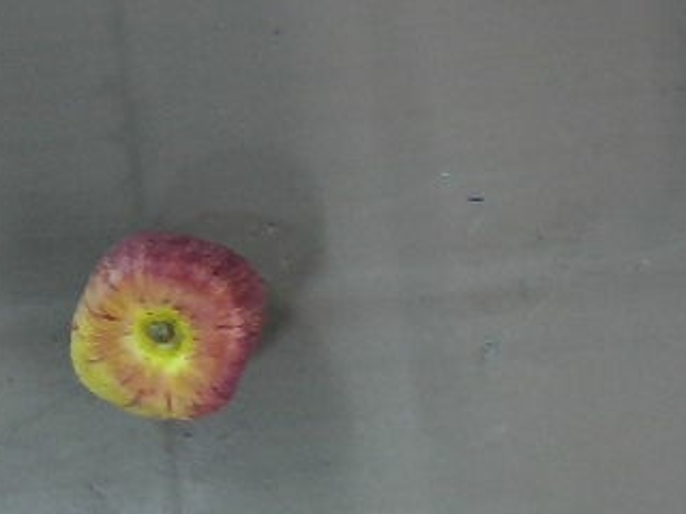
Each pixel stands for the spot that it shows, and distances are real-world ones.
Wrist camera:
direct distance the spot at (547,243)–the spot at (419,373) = 74mm
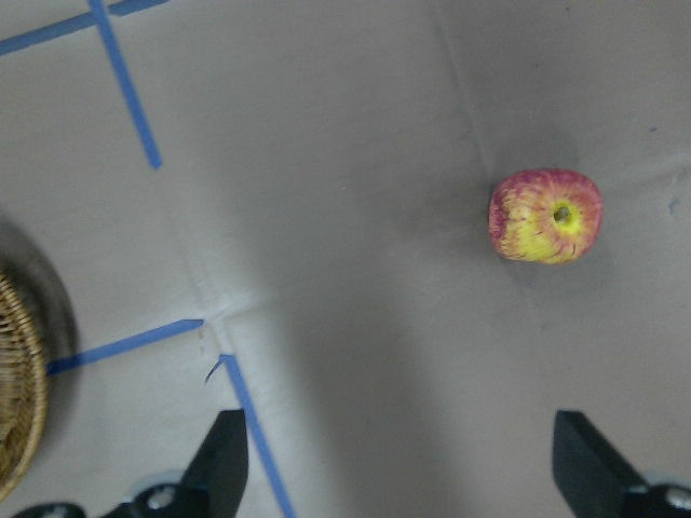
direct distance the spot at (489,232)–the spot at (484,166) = 53mm
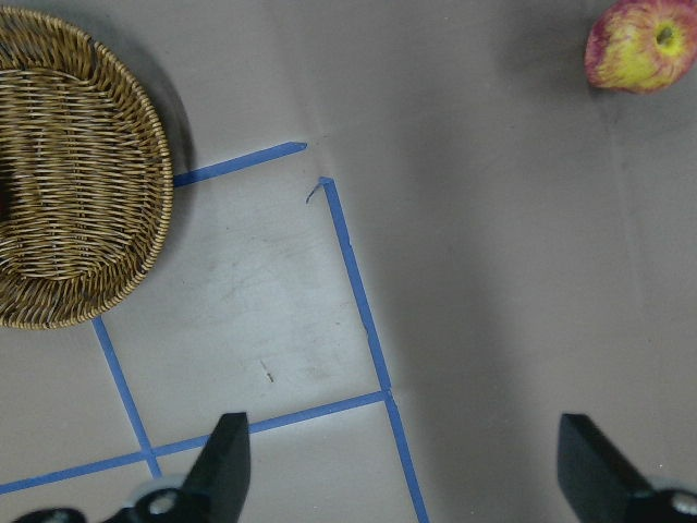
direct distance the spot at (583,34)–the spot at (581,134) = 78mm
